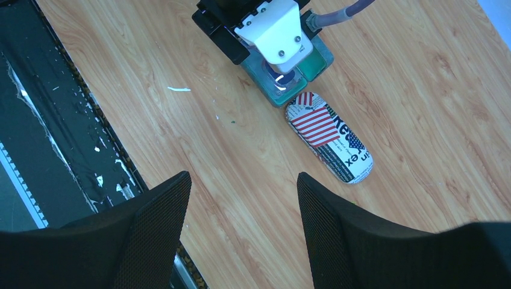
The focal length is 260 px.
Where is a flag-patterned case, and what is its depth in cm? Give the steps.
Pixel: (322, 129)
Opposite edges: (294, 99), (365, 177)
Span in pixels = √((365 − 294)² + (177 − 99)²) = 105 px
Real span ≈ 15.7 cm
Depth = focal length × real span / span in pixels = 260 × 15.7 / 105 = 38.9 cm
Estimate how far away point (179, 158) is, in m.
0.380
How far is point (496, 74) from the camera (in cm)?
49.4
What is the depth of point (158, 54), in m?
0.395
